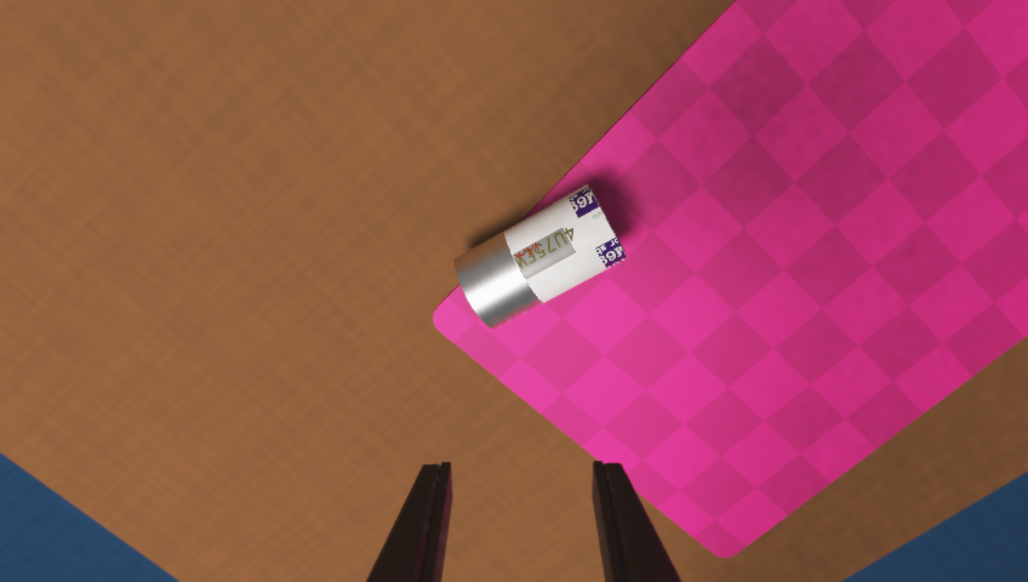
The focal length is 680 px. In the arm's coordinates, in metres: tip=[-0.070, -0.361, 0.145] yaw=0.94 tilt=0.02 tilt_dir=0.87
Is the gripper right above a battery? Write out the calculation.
Battery: pixel (538, 258)
Going straight down, the gripper lands at: (513, 280)
Offset right in the image ≈ 0.009 m
Offset up in the image ≈ 0.009 m
Image right, in the arm's axes = (cos(yaw), sin(yaw)) = (cos(0.94), sin(0.94)) = (0.590, 0.808)
Image up, in the arm's axes = (-sin(yaw), cos(yaw)) = (-0.808, 0.590)
Move = offset right × image right + offset up × image up = 0.009 × (0.590, 0.808) + 0.009 × (-0.808, 0.590) = (-0.002, 0.013) m
New position = tip + move = (-0.070, -0.361) + (-0.002, 0.013) = (-0.072, -0.348) m
Length of the move = √((-0.002)² + 0.013²) = 0.013 m
Lined up (within 0.02 m)? 0.013 < 0.02, so yes
